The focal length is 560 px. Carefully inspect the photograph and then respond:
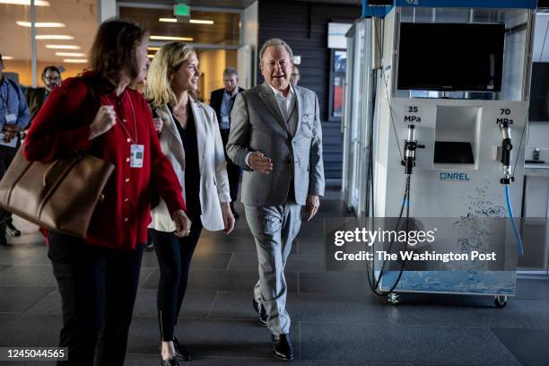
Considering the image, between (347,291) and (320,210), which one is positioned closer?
(347,291)

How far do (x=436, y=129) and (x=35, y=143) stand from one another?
8.95ft

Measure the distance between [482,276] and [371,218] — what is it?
2.72ft

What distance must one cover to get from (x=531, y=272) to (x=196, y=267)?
2.69 meters

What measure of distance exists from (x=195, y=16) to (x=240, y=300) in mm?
7070

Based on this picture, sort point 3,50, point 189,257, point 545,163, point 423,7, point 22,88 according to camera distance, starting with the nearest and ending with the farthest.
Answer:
1. point 189,257
2. point 423,7
3. point 545,163
4. point 22,88
5. point 3,50

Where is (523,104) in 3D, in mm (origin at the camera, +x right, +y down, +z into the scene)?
(1590, -501, 3555)

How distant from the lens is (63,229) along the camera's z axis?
5.55 feet

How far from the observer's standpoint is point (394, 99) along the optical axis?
3562 millimetres

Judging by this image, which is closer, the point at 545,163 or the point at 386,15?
the point at 386,15

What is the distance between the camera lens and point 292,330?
3.21 metres

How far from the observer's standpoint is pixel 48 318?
3314 millimetres

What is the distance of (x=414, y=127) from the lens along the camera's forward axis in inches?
140

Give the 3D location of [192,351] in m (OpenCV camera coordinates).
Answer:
(-0.43, 0.88, 2.90)

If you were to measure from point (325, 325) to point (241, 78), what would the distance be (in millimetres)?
6906

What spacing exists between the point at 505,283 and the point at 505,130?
1.01 m

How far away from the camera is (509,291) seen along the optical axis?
368cm

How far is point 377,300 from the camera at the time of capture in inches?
149

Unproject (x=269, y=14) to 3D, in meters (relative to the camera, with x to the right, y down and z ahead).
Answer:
(-0.08, -2.85, 9.42)

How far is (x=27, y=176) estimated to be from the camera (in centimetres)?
174

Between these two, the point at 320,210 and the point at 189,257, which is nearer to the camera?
the point at 189,257

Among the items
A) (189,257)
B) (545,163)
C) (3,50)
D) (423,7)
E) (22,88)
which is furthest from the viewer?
(3,50)

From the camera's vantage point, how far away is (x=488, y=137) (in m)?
3.59
